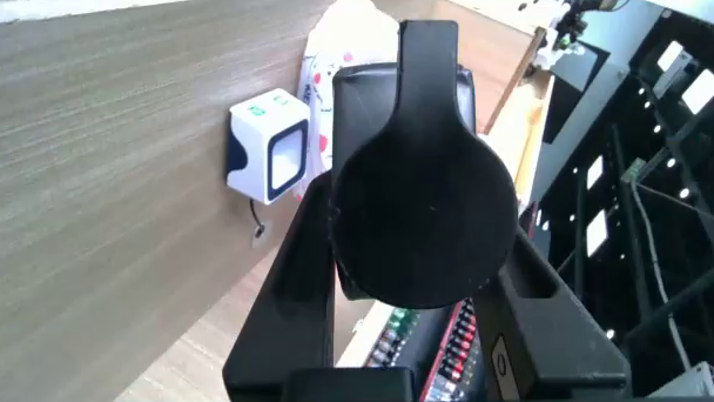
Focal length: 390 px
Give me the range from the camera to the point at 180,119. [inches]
Close to 14.9 in.

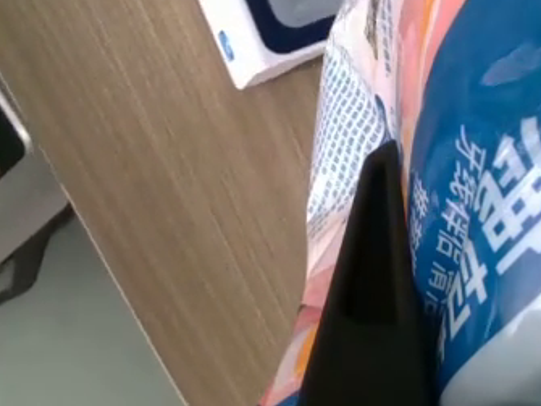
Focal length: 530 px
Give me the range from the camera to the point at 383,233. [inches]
Close to 3.3 in.

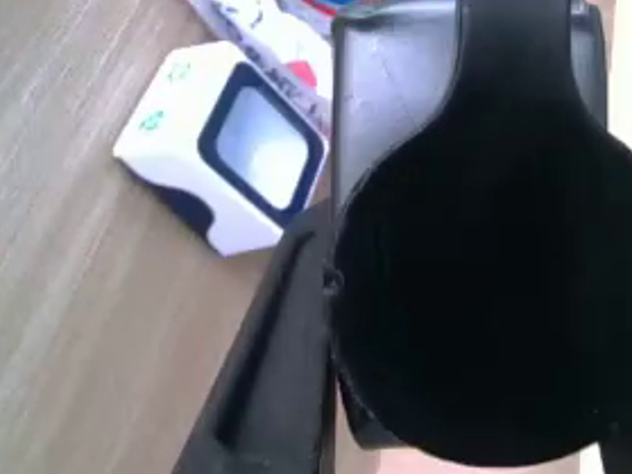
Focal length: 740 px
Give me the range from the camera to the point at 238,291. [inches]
Close to 21.8 in.

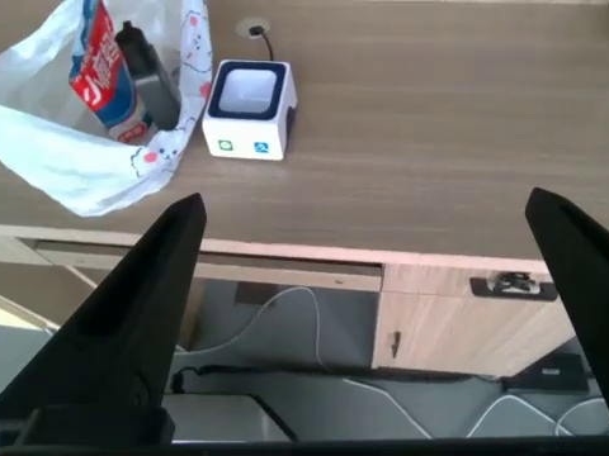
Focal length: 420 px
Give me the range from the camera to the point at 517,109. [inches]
Close to 21.5 in.

